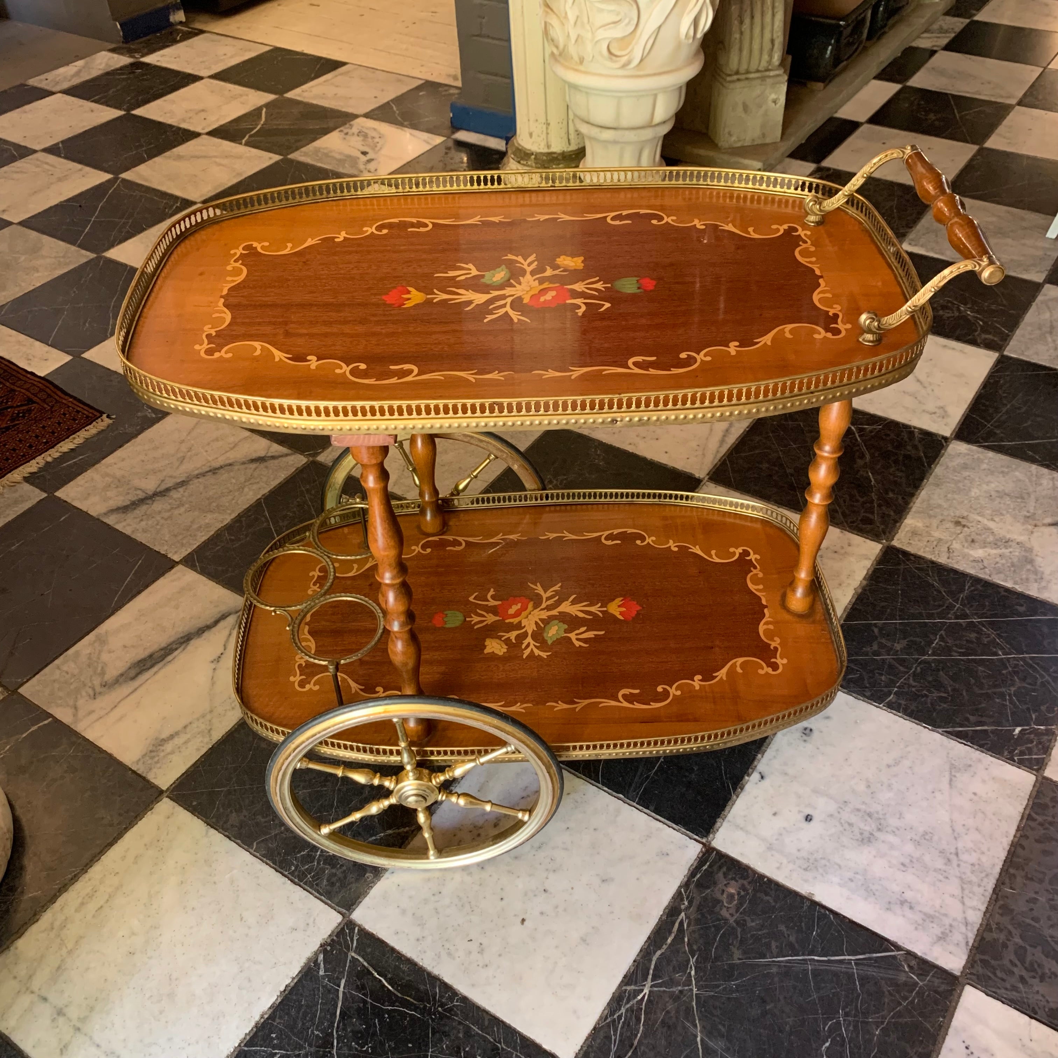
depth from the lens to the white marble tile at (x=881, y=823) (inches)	60.3
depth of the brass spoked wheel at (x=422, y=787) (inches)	56.4
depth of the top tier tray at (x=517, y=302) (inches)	52.9
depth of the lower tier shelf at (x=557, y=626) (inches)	61.7
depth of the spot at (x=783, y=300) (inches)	52.9
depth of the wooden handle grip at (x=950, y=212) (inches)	51.8
